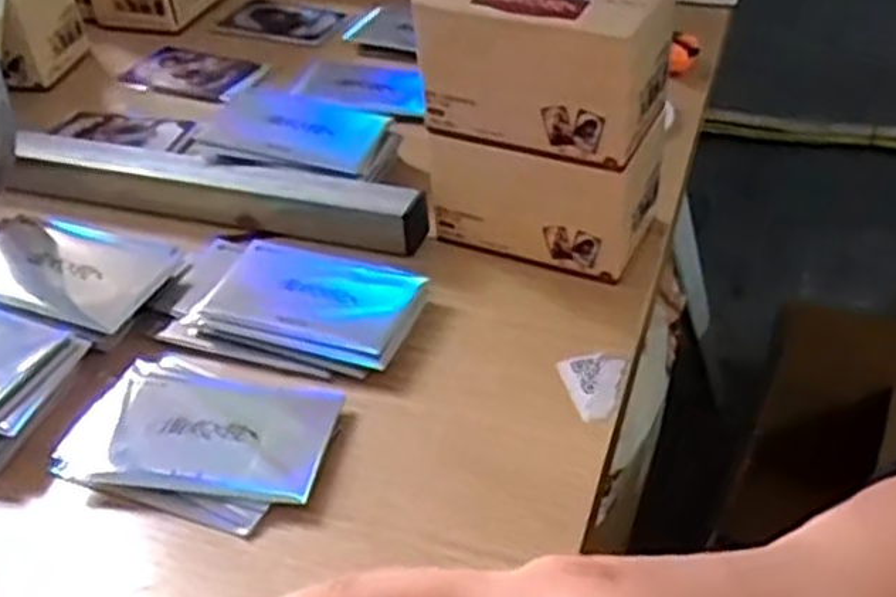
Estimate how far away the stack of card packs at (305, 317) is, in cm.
45.0
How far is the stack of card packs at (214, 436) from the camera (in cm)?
39.0
